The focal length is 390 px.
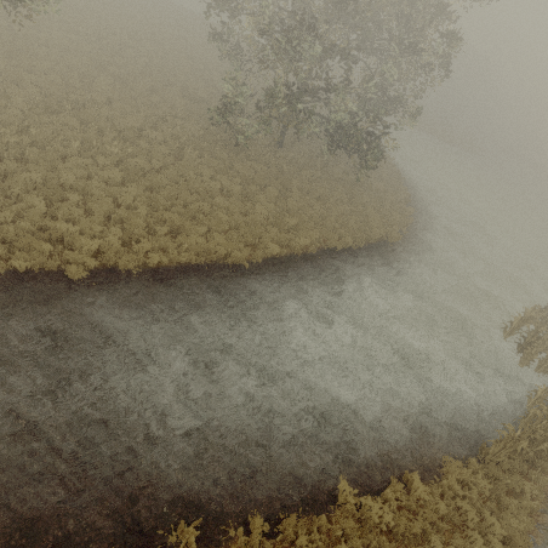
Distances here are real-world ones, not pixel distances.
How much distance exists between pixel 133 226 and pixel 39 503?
26.5ft

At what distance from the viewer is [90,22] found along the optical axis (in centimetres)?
2836

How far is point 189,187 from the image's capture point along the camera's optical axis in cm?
1716

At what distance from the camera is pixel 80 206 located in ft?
45.4

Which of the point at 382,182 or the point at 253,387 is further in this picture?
the point at 382,182

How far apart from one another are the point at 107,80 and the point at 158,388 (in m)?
18.9

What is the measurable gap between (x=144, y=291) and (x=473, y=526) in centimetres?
1105

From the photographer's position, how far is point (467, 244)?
2656 cm

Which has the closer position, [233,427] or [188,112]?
[233,427]

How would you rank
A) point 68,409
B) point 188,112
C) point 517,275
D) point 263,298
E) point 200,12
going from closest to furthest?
1. point 68,409
2. point 263,298
3. point 188,112
4. point 517,275
5. point 200,12

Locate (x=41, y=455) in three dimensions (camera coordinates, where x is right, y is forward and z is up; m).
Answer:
(-4.54, 8.45, -3.55)

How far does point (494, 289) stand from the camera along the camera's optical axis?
2281 cm

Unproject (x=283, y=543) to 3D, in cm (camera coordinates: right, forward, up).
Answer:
(25, 870, -569)

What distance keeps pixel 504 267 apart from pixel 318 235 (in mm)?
16457

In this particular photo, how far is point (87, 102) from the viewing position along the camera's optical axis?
1912cm

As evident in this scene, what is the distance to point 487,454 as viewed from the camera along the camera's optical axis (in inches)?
492

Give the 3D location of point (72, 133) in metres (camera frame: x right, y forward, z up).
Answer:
(-8.17, 16.33, 5.79)

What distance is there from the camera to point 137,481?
28.4 ft

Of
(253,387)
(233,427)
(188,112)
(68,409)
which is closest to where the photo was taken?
(68,409)

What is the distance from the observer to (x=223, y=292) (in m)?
13.7

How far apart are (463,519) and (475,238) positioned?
22840mm

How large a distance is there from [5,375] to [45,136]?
10.3 m

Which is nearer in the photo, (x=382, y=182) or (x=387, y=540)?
(x=387, y=540)
